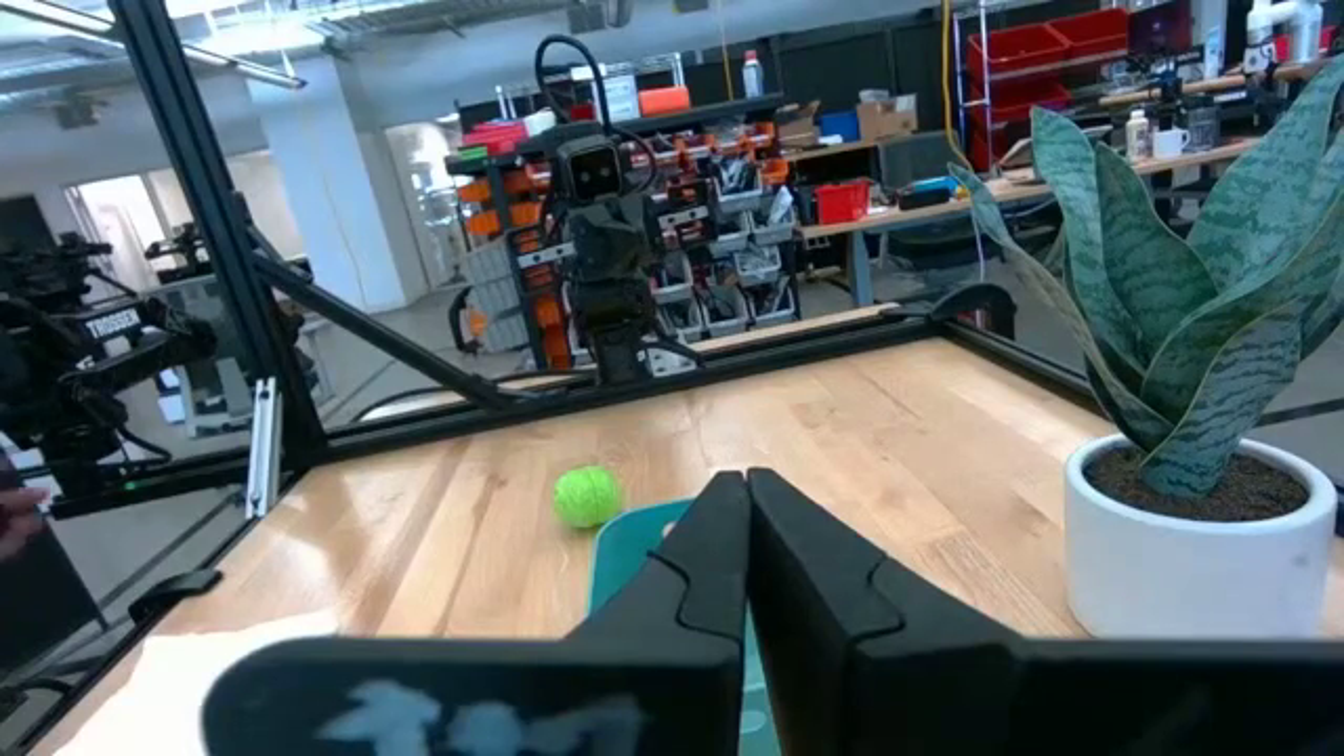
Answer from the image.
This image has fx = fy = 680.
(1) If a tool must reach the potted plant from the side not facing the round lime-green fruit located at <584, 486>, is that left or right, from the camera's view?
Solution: Right.
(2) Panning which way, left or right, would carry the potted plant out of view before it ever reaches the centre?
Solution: Left.
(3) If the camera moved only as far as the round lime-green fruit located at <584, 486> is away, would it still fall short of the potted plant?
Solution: No.
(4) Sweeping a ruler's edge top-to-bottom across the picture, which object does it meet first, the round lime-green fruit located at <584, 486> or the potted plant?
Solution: The potted plant.
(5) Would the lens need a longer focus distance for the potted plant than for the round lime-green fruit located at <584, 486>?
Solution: No.
